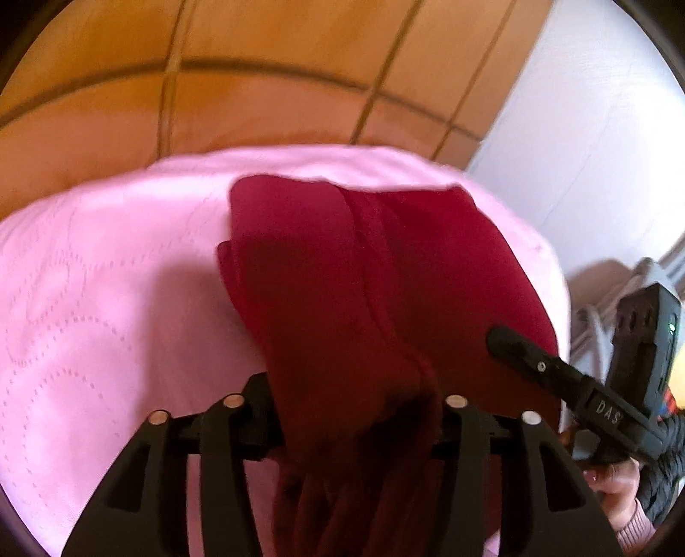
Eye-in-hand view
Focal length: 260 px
(1) Say whether the surface at column 185, row 147 sits closer to the lens than the surface at column 532, row 250 does.
Solution: yes
(2) Could you check if the surface at column 343, row 423 is closer to the camera than 14 cm?
Solution: yes
(3) Estimate depth: the surface at column 183, row 277. Report lengths in cm. Roughly is fine.
Solution: approximately 16 cm
(4) which of the surface at column 242, row 353 and the surface at column 423, row 100 does the camera see from farther away
Solution: the surface at column 423, row 100
(5) What's the depth to the surface at column 367, row 158? Report lengths in cm. Roughly is fine.
Solution: approximately 46 cm
(6) How much is the distance from the surface at column 532, row 250 to the surface at column 183, row 277? Report lengths in cm. Roughly is fine.
Solution: approximately 65 cm
(7) How far apart, point to point, are the surface at column 423, row 100 and the surface at column 367, row 158? Report lengths in cm. Roughly is fine.
Solution: approximately 27 cm
